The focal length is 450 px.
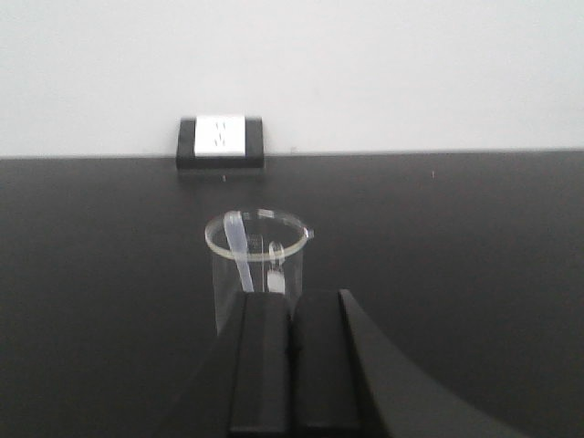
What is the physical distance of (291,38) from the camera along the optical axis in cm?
77.8

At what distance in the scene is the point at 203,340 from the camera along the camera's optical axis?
1.199ft

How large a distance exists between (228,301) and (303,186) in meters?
0.396

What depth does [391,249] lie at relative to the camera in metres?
0.509

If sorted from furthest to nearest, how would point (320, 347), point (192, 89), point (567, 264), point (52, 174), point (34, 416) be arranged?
point (192, 89)
point (52, 174)
point (567, 264)
point (34, 416)
point (320, 347)

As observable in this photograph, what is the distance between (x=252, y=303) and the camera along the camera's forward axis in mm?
108

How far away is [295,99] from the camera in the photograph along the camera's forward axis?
82.2 centimetres

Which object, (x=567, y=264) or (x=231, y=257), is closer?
(x=231, y=257)

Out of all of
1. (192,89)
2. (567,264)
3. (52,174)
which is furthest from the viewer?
(192,89)

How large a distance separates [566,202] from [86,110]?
787 millimetres

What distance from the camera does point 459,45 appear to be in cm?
79.6

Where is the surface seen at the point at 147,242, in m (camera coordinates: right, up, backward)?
(-0.167, -0.043, -0.526)

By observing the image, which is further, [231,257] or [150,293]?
[150,293]

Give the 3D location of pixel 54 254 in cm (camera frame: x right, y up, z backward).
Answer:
(-26.1, -5.4, -50.2)

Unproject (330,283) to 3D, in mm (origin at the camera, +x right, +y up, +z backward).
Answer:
(39, -77, -445)

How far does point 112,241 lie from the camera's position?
52.9 centimetres

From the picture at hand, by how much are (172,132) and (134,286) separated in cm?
45.3

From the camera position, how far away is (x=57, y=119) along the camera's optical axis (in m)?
0.813

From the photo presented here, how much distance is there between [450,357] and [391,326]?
53 millimetres

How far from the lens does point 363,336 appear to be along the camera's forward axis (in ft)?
0.308

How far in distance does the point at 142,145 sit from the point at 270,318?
2.629 ft

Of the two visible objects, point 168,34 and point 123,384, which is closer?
point 123,384

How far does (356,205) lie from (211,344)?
32.5cm
